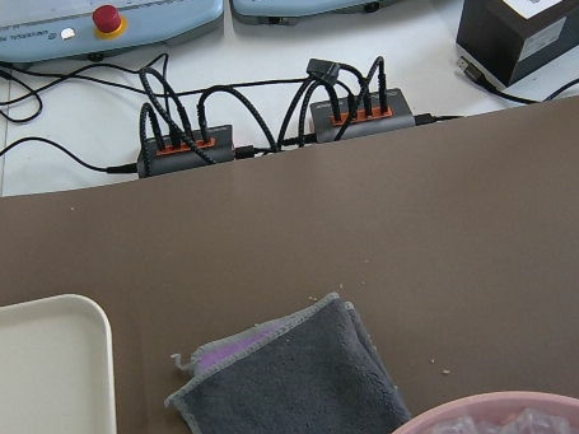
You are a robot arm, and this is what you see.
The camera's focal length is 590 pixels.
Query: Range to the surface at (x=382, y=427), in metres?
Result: 0.351
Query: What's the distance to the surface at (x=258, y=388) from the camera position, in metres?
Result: 0.372
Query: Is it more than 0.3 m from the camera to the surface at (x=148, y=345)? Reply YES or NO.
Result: YES
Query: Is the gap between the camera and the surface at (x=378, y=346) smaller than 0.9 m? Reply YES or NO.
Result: YES
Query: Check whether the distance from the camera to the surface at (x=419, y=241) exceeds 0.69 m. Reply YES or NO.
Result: NO
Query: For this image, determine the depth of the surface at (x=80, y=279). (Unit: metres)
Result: 0.430
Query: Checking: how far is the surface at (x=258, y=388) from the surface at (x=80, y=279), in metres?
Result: 0.160
